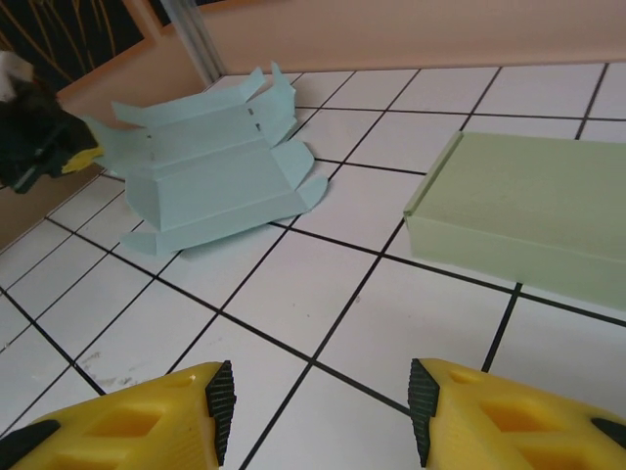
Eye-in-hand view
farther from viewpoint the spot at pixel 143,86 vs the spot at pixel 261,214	spot at pixel 143,86
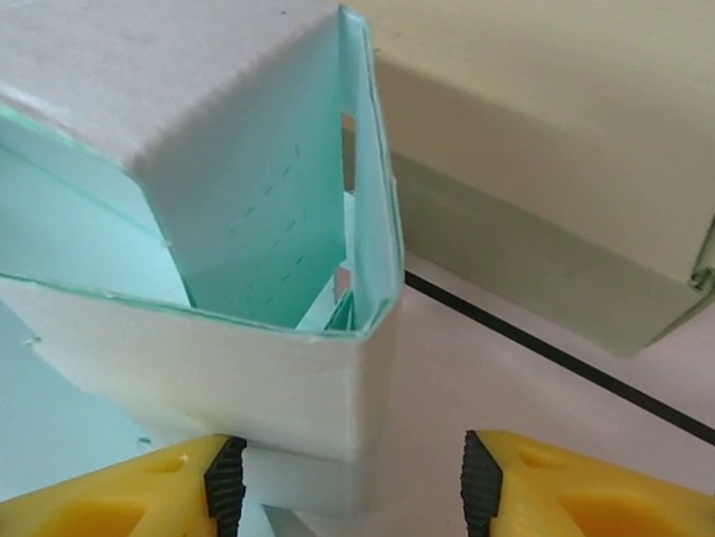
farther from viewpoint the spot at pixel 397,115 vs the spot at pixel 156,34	spot at pixel 397,115
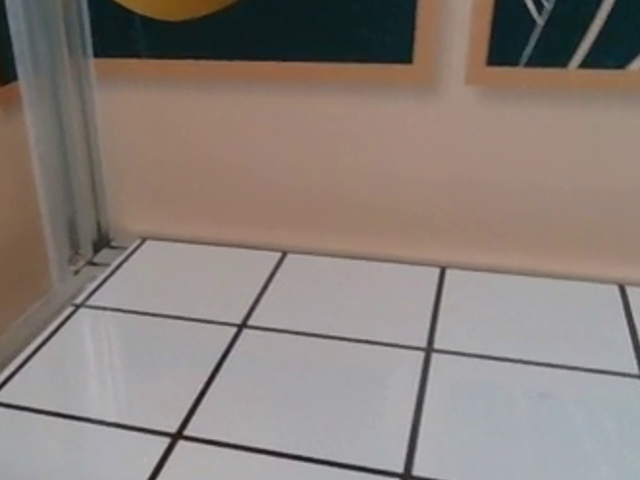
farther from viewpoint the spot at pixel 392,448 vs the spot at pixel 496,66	spot at pixel 496,66
